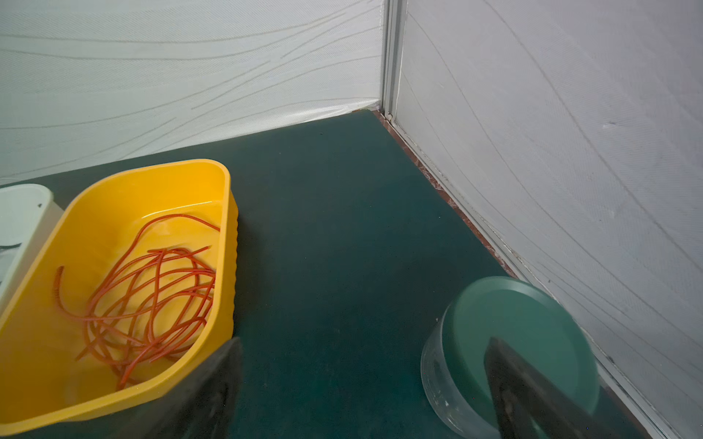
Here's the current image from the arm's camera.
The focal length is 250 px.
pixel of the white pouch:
no white pouch in this image
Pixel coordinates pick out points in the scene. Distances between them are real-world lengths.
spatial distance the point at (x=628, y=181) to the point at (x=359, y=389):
0.30 meters
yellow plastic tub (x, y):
(x=114, y=213)
